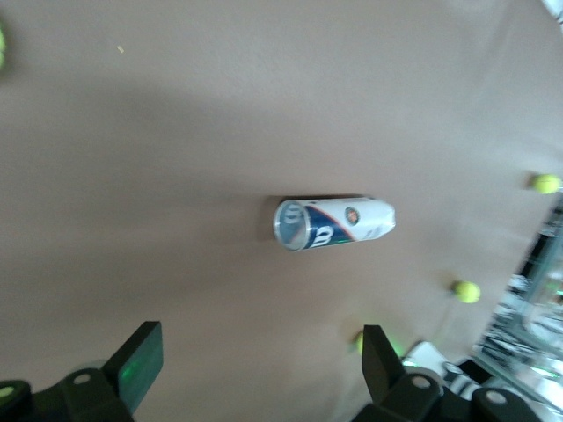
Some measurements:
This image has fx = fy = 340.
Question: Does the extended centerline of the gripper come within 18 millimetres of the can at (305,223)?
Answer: Nope

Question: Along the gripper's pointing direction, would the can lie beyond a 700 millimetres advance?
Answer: Nope

